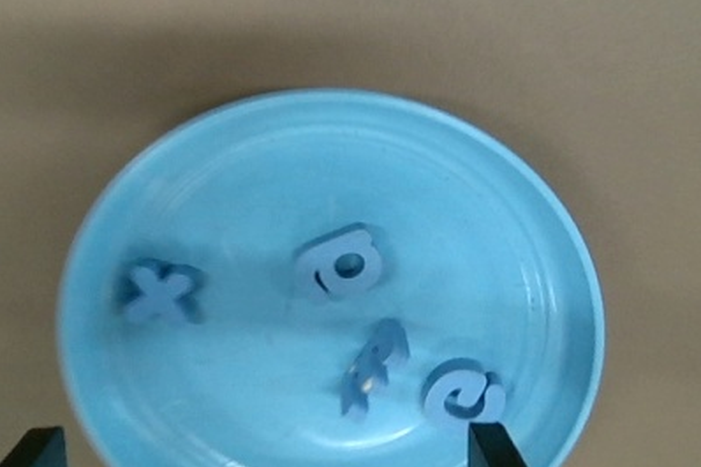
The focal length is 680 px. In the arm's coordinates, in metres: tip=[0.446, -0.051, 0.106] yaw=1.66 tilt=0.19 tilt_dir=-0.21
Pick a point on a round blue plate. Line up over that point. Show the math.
Round blue plate: pixel (212, 415)
Going straight down, the gripper lands at: (295, 270)
Gap right in the picture ≈ -0.036 m
Gap up in the picture ≈ -0.067 m
Picture right, in the arm's axes = (cos(yaw), sin(yaw)) = (cos(1.66), sin(1.66)) = (-0.089, 0.996)
Picture up, in the arm's axes = (-sin(yaw), cos(yaw)) = (-0.996, -0.089)
Move = gap right × picture right + gap up × picture up = -0.036 × (-0.089, 0.996) + (-0.067) × (-0.996, -0.089) = (0.070, -0.030) m
Target = tip + move = (0.446, -0.051) + (0.070, -0.030) = (0.516, -0.081) m
Distance to move = √(0.070² + (-0.030)²) = 0.076 m
Lined up to begin with (within 0.02 m)? 0.076 ≥ 0.02, so no
